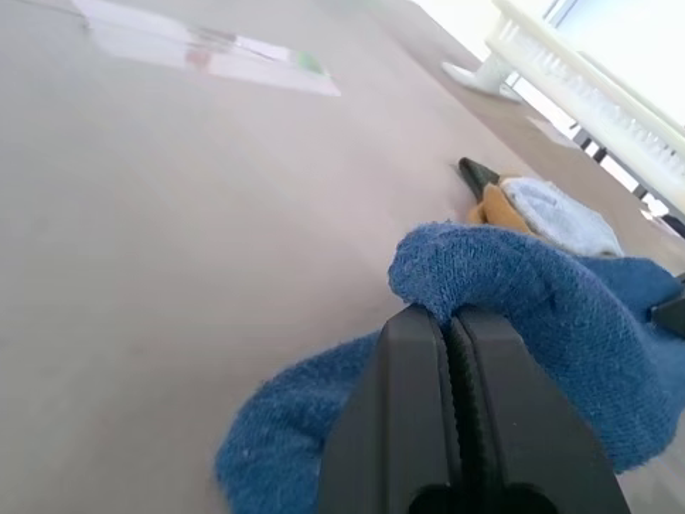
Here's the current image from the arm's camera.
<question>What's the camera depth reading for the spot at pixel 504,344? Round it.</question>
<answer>8 centimetres.</answer>
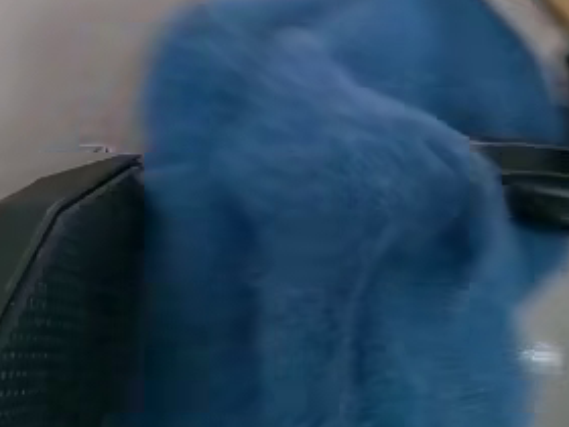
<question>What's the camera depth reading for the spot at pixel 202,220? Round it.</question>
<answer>10 centimetres.</answer>
